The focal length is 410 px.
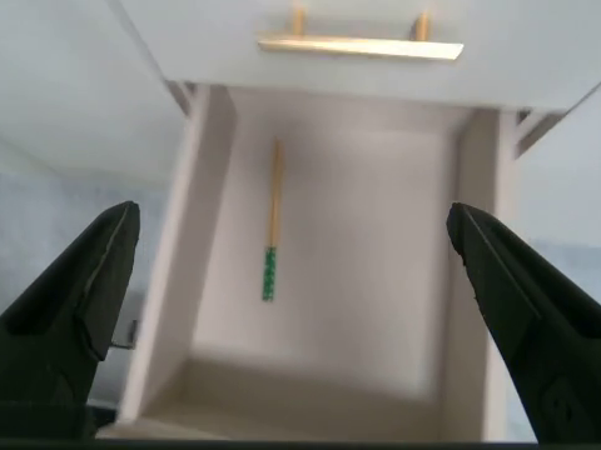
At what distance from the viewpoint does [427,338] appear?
1.726ft

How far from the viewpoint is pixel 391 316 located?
534 millimetres

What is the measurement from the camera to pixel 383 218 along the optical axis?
1.845 feet

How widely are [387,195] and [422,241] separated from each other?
0.076 meters

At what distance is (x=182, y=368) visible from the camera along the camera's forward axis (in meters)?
0.514

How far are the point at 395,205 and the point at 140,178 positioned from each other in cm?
50.1

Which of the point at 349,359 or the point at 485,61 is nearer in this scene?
the point at 485,61

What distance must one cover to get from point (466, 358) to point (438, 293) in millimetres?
106

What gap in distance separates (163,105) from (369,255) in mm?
322

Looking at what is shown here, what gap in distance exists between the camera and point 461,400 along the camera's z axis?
17.65 inches

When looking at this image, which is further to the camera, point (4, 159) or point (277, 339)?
point (4, 159)

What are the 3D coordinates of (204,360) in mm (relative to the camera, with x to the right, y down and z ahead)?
(-126, 178, 534)

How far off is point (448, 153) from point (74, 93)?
0.490 m

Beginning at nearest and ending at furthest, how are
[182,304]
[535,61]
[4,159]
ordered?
[535,61]
[182,304]
[4,159]

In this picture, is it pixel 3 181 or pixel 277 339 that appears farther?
pixel 3 181

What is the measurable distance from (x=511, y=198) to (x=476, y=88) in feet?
0.379

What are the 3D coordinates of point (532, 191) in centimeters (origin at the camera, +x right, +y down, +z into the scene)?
(32.4, -4.7, 60.6)

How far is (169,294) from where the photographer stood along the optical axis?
16.81 inches

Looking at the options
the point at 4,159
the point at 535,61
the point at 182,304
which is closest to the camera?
the point at 535,61

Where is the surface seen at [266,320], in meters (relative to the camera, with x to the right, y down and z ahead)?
(-0.045, 0.125, 0.540)

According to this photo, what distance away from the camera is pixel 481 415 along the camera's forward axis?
392 millimetres

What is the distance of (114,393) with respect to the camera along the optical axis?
0.859 m

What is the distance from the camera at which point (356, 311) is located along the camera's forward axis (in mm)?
537
